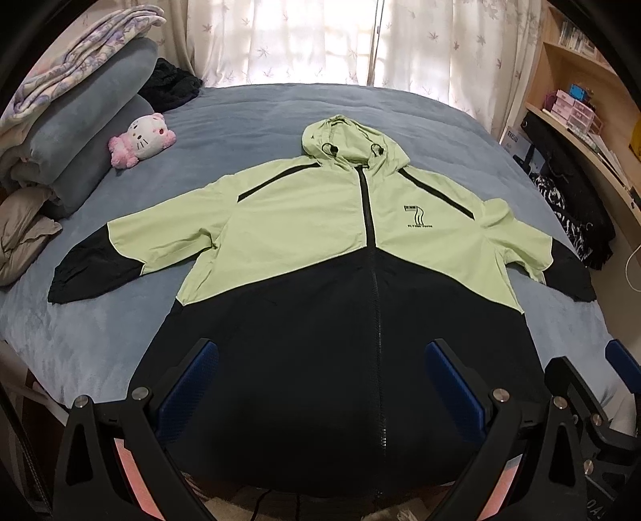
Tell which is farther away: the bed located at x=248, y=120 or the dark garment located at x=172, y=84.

the dark garment

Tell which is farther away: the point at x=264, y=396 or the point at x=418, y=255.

the point at x=418, y=255

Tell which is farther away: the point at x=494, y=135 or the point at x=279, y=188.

the point at x=494, y=135

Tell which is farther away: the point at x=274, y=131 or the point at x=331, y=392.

the point at x=274, y=131

